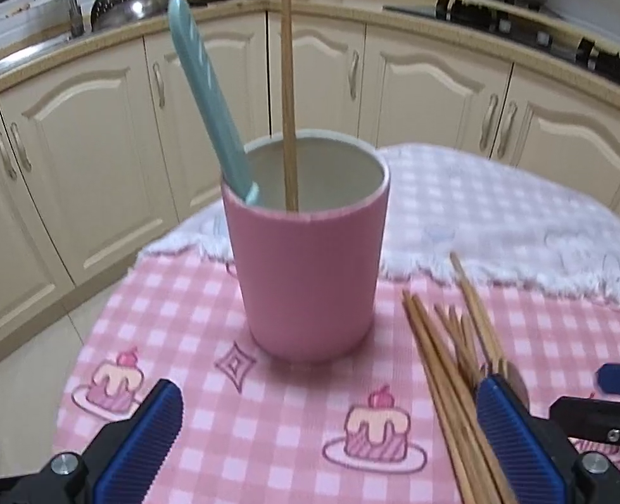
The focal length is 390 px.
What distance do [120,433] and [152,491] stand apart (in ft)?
0.39

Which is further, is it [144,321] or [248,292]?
[144,321]

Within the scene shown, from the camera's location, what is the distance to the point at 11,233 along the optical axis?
33.47 inches

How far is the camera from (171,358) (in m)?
0.23

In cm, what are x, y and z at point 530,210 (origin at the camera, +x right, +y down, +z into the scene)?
(21.7, -4.4, 34.1)

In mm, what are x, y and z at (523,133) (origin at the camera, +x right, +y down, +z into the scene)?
(468, -271, 745)

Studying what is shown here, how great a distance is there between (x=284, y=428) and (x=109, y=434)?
130 mm

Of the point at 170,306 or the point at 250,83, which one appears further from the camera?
the point at 250,83

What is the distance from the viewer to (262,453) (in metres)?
0.18

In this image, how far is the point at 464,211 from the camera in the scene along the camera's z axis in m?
0.34

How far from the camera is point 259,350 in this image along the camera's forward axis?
0.761 feet

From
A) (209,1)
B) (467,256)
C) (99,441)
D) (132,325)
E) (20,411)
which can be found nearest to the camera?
(99,441)

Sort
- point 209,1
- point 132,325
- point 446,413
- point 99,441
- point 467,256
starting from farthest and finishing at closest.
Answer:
point 209,1 → point 467,256 → point 132,325 → point 446,413 → point 99,441

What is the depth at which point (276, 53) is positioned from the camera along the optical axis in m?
1.18

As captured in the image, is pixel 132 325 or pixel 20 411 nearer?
pixel 132 325

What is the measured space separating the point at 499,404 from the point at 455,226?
0.796 feet

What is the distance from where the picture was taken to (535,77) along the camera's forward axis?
658 mm

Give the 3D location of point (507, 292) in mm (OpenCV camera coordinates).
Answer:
(148, 29, 264)

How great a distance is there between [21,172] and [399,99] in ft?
3.33

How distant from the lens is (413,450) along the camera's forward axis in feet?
0.60

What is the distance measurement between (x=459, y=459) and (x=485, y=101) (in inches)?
32.33

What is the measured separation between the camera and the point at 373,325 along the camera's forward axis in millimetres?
246

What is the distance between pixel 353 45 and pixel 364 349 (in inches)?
37.87
